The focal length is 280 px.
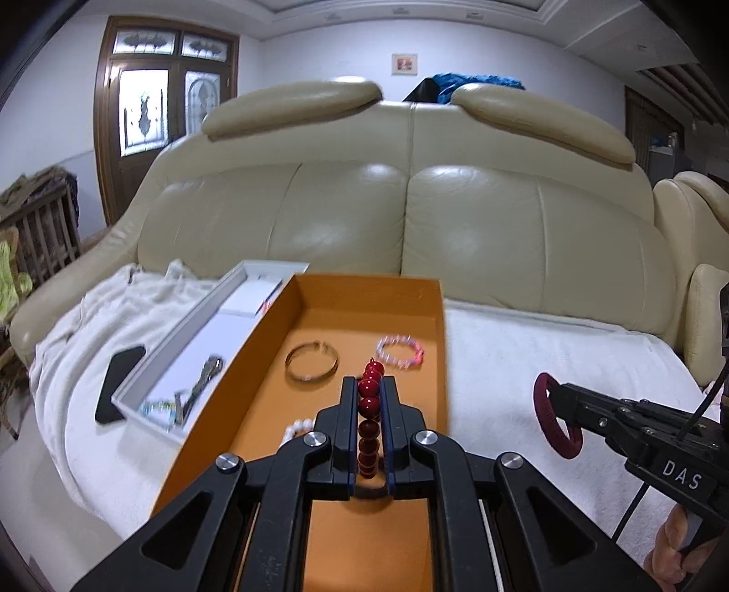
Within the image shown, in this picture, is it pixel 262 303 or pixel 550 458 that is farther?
pixel 262 303

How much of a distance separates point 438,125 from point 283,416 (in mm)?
635

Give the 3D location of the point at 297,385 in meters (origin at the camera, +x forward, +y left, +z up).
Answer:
(0.289, 0.071, -0.078)

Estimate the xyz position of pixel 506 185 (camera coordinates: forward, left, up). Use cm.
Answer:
(42.3, -25.8, 23.1)

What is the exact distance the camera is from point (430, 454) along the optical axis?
71mm

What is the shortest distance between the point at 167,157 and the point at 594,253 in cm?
120.7

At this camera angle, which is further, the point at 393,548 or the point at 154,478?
the point at 154,478

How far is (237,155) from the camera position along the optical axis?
0.605m

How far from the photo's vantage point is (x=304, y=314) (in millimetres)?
393

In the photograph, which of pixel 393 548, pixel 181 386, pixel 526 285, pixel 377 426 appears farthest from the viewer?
pixel 526 285

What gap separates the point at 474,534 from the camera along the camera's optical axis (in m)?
0.042

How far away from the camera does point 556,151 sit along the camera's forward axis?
45.0 cm

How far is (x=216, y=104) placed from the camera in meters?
2.519

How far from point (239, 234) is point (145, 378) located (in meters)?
0.338

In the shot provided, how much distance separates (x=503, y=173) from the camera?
0.439 metres

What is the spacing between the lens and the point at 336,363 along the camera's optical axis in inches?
11.95

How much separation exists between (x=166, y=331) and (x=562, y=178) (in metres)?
0.834

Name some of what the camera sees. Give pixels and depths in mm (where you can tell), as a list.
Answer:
- red bead bracelet [369, 410]
- orange box [438, 319]
- black phone [116, 380]
- pink bead bracelet [400, 352]
- cream sofa [410, 219]: 481 mm
- gold bangle [312, 362]
